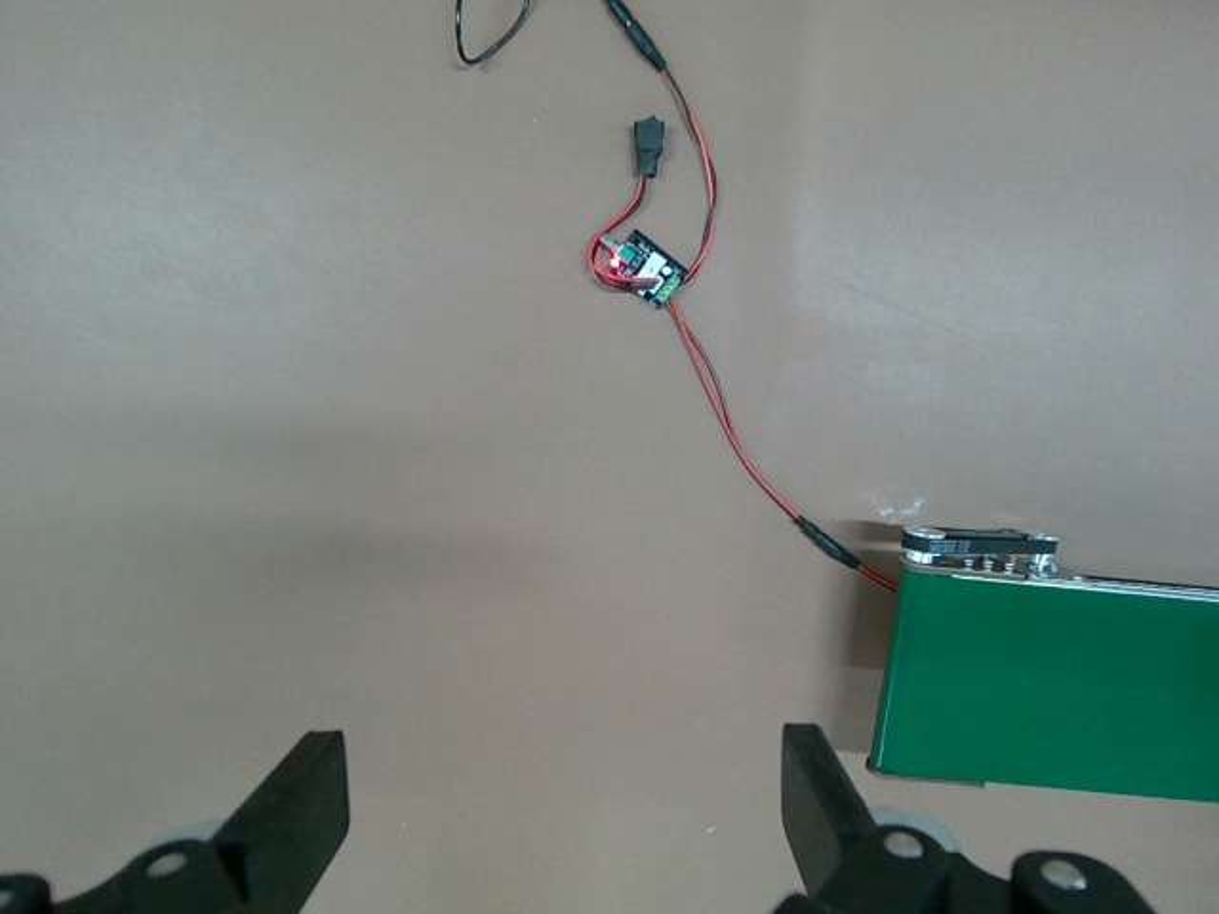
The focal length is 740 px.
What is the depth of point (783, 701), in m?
0.587
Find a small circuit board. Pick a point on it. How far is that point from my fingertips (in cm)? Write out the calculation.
Where the fingertips would meet: at (569, 744), depth ~ 16.4 cm
Small circuit board: at (640, 256), depth ~ 52.5 cm
Forward = object depth - fingertip depth = 52.5 - 16.4 = 36.1 cm
Right of the fingertips ~ 2.8 cm
Down from the fingertips ~ -21.1 cm
Straight-line distance = sqrt(forward**2 + right**2 + down**2) = sqrt(36.1**2 + 2.8**2 + (-21.1)**2) = 41.9 cm
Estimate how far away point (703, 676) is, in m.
0.582
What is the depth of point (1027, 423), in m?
0.554
